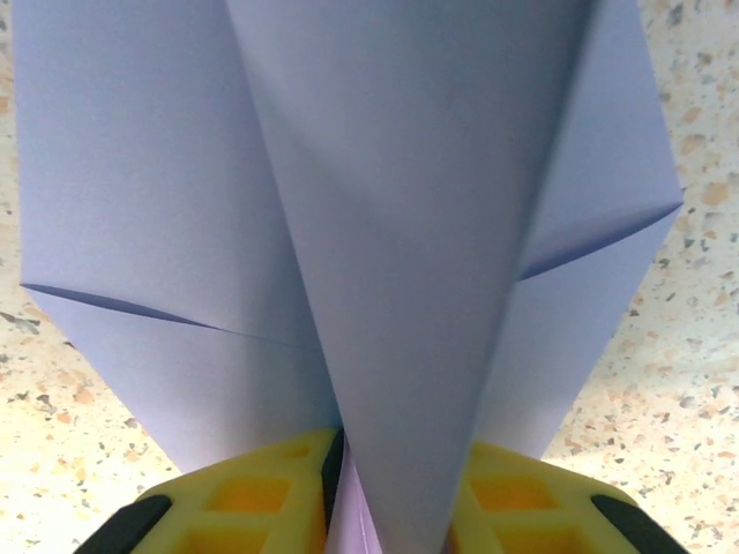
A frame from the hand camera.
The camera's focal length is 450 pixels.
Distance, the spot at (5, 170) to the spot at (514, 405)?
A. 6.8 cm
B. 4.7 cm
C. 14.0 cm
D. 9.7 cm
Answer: D
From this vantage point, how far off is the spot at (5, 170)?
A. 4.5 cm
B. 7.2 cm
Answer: B
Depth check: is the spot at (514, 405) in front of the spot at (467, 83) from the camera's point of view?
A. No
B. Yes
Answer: A
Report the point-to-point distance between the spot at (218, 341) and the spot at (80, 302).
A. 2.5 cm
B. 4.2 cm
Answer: A
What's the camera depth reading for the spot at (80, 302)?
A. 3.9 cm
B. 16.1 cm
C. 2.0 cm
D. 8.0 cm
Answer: D
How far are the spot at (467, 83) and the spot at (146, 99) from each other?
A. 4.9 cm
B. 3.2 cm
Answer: A
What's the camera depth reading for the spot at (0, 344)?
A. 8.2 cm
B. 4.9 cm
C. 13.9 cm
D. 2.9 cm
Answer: A
